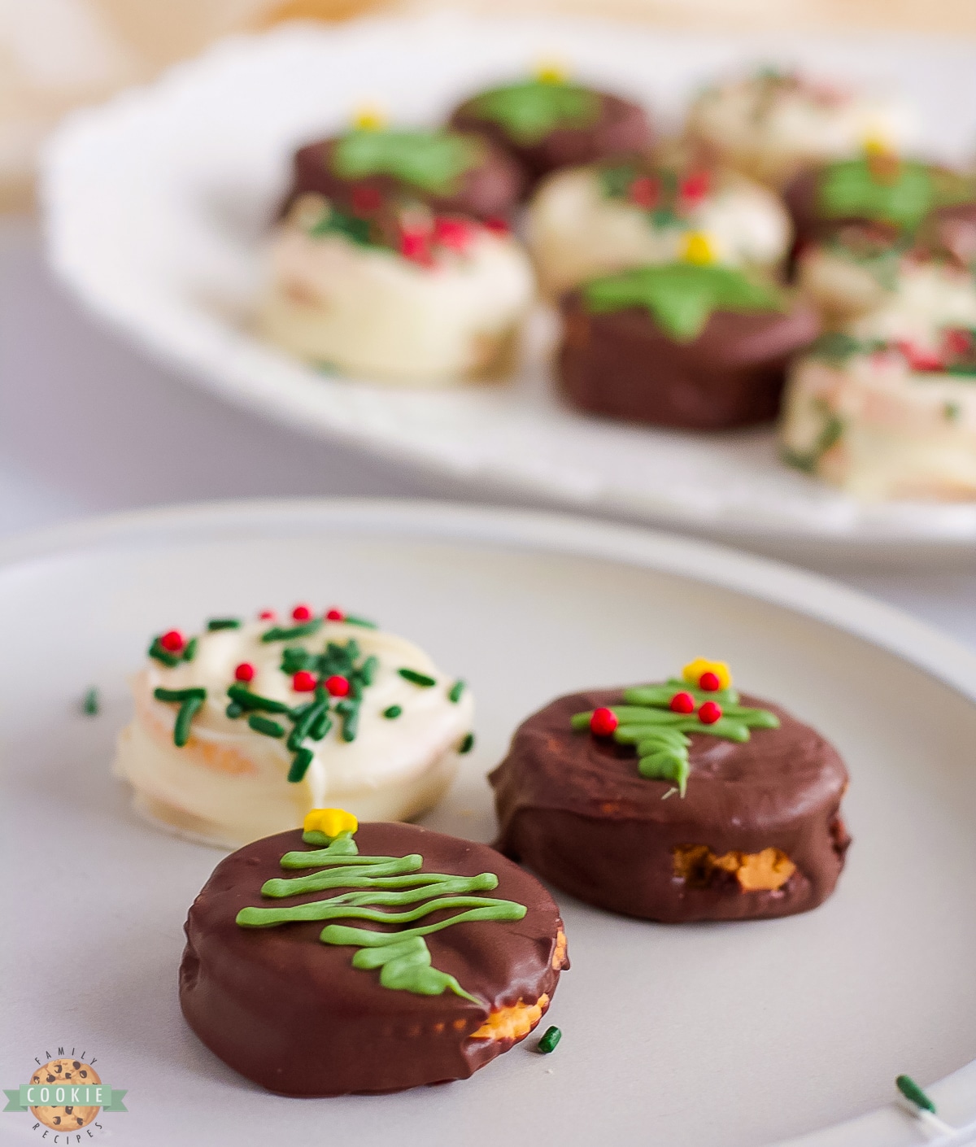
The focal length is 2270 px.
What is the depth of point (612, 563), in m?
0.40
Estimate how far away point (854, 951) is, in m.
0.32
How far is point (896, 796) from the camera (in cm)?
34.9
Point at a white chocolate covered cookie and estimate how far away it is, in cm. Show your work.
Pixel: (290, 727)
Endpoints: (118, 741), (472, 710)
Size in the image = √((472 - 118)² + (741 - 710)²) = 355 px
Physical size ≈ 5.2 cm
Depth = focal length · physical size / size in the image = 2270 · 5.2 / 355 = 33.3 cm
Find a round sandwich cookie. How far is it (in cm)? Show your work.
Pixel: (366, 957)
Endpoints: (180, 967), (565, 946)
Size in the image = √((565 - 180)² + (967 - 946)²) = 386 px
Physical size ≈ 4.9 cm
Depth = focal length · physical size / size in the image = 2270 · 4.9 / 386 = 28.8 cm
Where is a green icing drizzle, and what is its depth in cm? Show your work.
Pixel: (369, 905)
Endpoints: (266, 882), (519, 919)
Size in the image = √((519 - 266)² + (919 - 882)²) = 256 px
Physical size ≈ 3.3 cm
Depth = focal length · physical size / size in the image = 2270 · 3.3 / 256 = 29.3 cm
